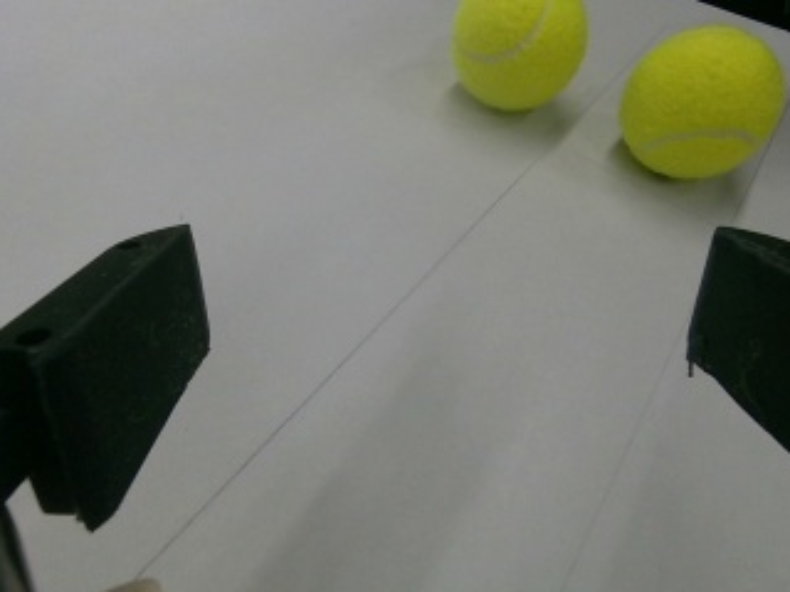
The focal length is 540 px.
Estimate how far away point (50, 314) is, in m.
0.064
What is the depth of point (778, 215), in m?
0.258
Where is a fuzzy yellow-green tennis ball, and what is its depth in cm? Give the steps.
Position in the image: (704, 99)
Endpoints: (651, 51), (751, 151)
Apparent span = sqrt((751 - 651)^2 + (151 - 51)^2) = 141 px
True span: about 6.1 cm
Depth = focal length * true span / apparent span = 540 * 6.1 / 141 = 23.4 cm
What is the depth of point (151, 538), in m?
0.141
